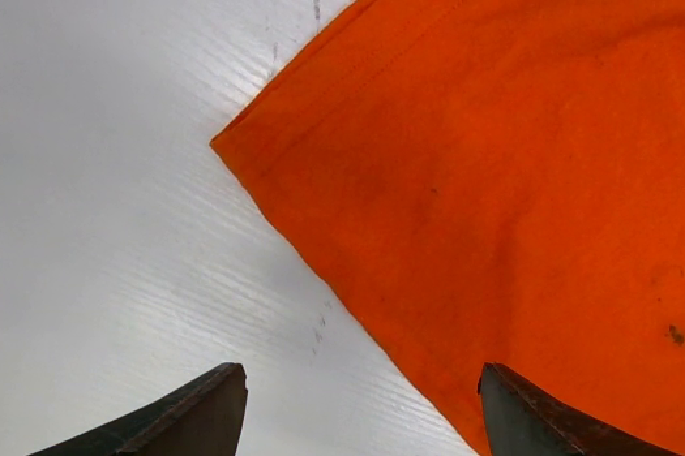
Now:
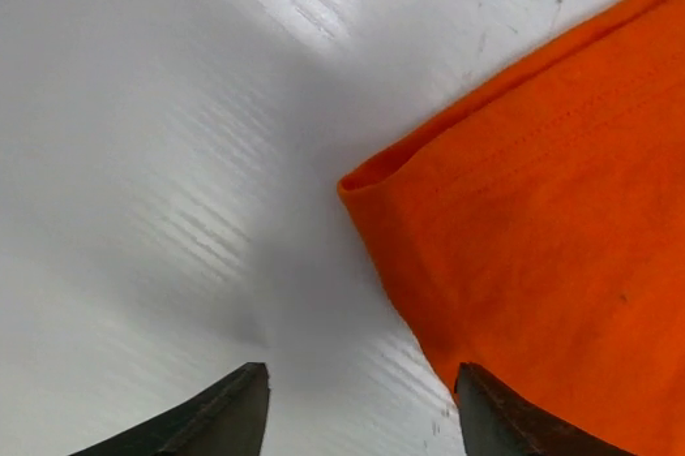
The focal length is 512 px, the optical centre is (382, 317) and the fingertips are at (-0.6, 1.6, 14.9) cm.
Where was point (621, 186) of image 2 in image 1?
[406, 110]
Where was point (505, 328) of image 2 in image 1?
[356, 229]
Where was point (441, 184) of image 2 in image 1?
[279, 129]
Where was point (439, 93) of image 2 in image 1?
[259, 78]
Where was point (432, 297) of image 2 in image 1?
[298, 214]
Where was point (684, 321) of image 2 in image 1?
[487, 201]
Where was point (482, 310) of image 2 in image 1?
[336, 219]
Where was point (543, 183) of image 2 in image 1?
[351, 117]
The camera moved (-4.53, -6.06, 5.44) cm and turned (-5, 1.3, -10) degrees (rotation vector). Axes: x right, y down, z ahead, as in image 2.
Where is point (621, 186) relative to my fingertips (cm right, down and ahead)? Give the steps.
Match in image 1: (406, 110)
Lens distortion: small
Corrected for the turn = (406, 110) rotated by (5, -1.3, 10) degrees = (436, 63)
Shift in x = 436 - 621 = -185 px
Pixels from centre = 436 - 382 = 54 px
Depth = (focal length * move right - pixels from centre * move ahead) / shift = (512 * (-4.53) - 54 * 5.44) / (-185) = (-2319.36 - 293.76) / (-185) = -2613.12 / (-185) = 14.1 cm
Right of the camera = (x - centre x) * depth / focal length = (621 - 382) * 14.1 / 512 = 6.6 cm
Down from the camera = (y - centre y) * depth / focal length = (186 - 317) * 14.1 / 512 = -3.6 cm
Offset = (right, down, depth) - fingertips = (6.6, -3.6, 14.1) - (-0.6, 1.6, 14.9) = (7.2, -5.2, -0.8) cm
Would closing now pinch that exact spot? no
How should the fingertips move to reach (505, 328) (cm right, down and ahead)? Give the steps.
Match in image 1: (356, 229)
Lens distortion: small
Corrected for the turn = (356, 229) rotated by (5, -1.3, 10) degrees = (364, 178)
Shift in y = 178 - 328 = -150 px
Pixels from centre = 178 - 317 = -139 px
Depth = (focal length * move down - pixels from centre * move ahead) / shift = (512 * (-6.06) - (-139) * 5.44) / (-150) = (-3102.72 - (-756.16)) / (-150) = -2346.56 / (-150) = 15.6 cm
Right of the camera = (x - centre x) * depth / focal length = (505 - 382) * 15.6 / 512 = 3.7 cm
Down from the camera = (y - centre y) * depth / focal length = (328 - 317) * 15.6 / 512 = 0.3 cm
Offset = (right, down, depth) - fingertips = (3.7, 0.3, 15.6) - (-0.6, 1.6, 14.9) = (4.3, -1.3, 0.7) cm
Would closing now pinch that exact spot? maybe
